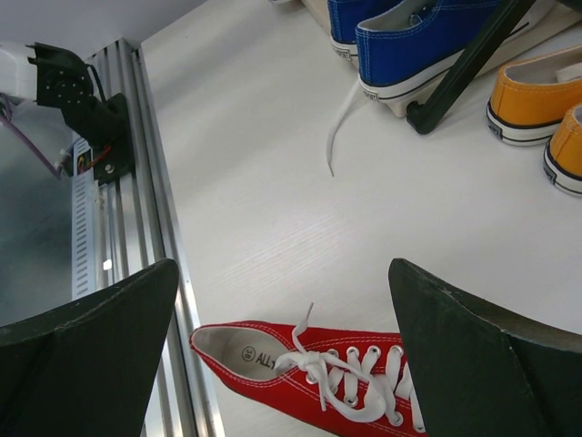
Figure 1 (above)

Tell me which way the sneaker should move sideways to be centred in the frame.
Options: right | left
left
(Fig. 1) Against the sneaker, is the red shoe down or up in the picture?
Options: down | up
down
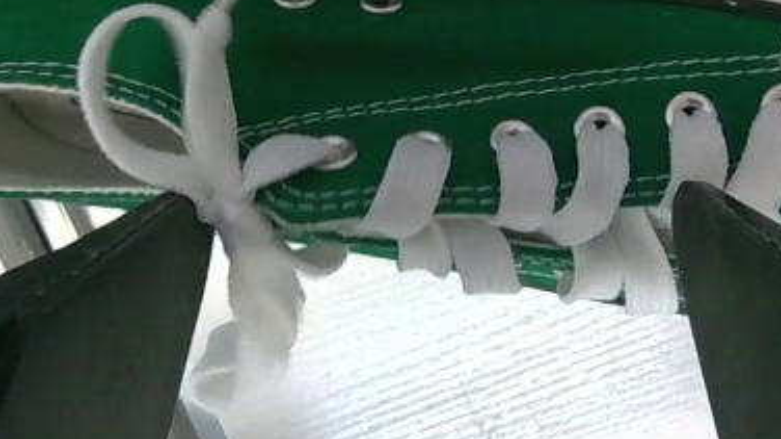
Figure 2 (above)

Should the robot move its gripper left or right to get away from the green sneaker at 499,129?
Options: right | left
left
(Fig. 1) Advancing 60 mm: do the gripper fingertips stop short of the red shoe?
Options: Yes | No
No
